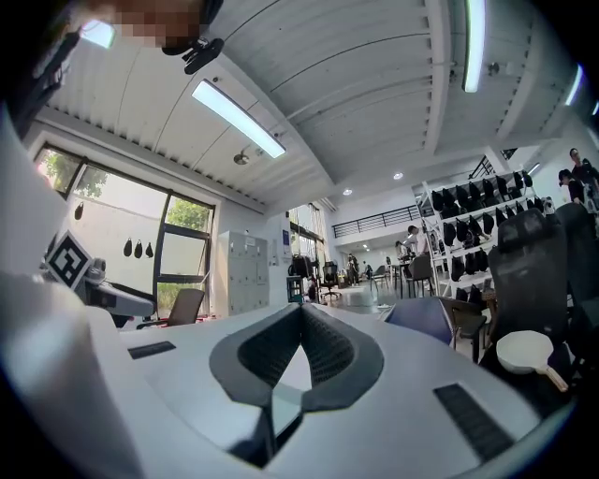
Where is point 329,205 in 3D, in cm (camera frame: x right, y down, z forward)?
(98.7, -99.3, 475.9)

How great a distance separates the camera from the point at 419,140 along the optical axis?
5.704 feet

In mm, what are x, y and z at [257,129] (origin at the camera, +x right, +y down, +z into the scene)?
(-468, -1129, 1289)

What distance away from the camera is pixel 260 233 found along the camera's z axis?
3448mm

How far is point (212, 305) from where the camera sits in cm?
205.3

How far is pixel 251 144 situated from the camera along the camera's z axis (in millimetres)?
1809

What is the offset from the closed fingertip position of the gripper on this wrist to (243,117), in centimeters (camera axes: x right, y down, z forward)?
(-56.5, -121.9, 101.1)

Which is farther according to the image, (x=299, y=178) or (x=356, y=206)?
(x=356, y=206)

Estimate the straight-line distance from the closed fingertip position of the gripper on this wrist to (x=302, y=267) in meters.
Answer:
4.18

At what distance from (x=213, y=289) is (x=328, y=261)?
3224 mm

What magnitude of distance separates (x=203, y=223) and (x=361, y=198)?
14.750ft

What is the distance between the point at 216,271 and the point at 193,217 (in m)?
1.23

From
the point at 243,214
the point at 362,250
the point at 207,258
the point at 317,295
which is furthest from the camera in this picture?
the point at 362,250

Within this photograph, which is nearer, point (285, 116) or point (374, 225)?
point (285, 116)

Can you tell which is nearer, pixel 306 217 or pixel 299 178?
pixel 299 178

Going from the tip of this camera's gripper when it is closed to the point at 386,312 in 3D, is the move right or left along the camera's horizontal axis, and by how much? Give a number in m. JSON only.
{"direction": "right", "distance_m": 1.486}

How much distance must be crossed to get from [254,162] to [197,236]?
1.76 meters

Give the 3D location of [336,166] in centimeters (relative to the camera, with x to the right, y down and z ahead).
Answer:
(66.8, -127.5, 249.8)

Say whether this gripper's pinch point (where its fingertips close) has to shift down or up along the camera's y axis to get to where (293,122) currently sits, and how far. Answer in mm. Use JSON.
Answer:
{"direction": "up", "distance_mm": 1458}

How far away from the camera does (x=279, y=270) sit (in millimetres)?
2999

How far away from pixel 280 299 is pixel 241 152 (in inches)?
107.78

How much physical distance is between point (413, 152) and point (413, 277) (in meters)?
2.31

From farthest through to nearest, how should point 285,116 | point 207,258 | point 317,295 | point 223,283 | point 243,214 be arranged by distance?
1. point 317,295
2. point 243,214
3. point 207,258
4. point 223,283
5. point 285,116

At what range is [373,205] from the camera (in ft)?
13.76

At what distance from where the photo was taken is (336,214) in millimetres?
4792

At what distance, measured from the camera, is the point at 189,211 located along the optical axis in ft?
7.72

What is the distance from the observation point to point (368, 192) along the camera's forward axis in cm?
399.9
